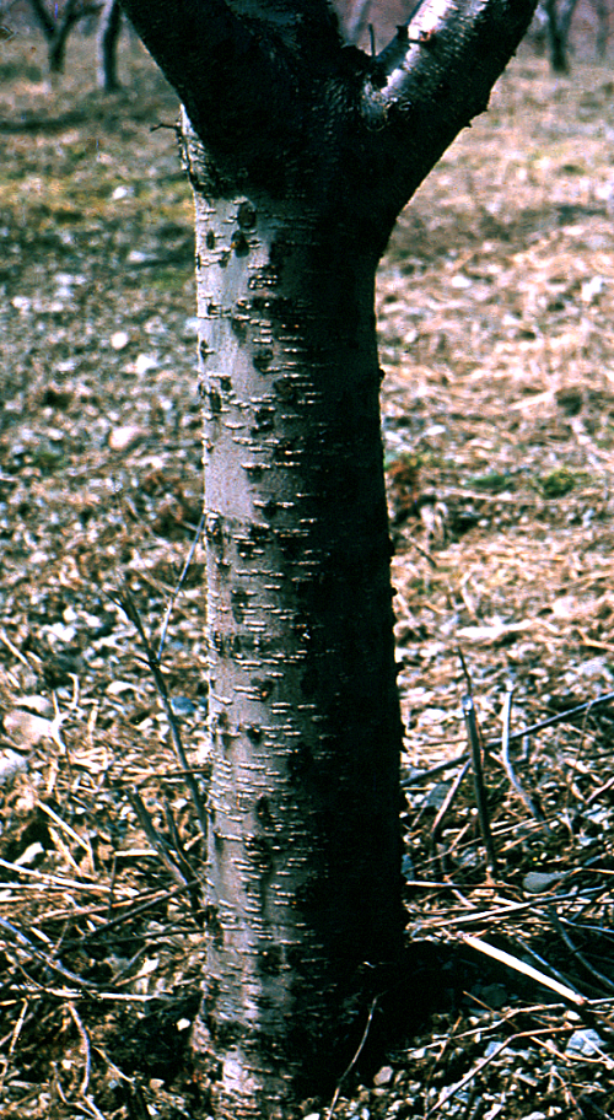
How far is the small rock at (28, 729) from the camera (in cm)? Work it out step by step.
Endpoints: (3, 727), (53, 727)
Physical span ≈ 11.9 cm
Span in the image = 53 - 3 = 50 px
Focal length ≈ 1020 px
Distance from the camera = focal length × physical span / span in the image = 1020 × 11.9 / 50 = 242.8 cm
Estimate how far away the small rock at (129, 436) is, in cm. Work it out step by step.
Endpoints: (109, 435), (145, 434)
Physical span ≈ 13.8 cm
Span in the image = √((145 - 109)² + (435 - 434)²) = 36 px
Distance from the camera = focal length × physical span / span in the image = 1020 × 13.8 / 36 = 391.0 cm
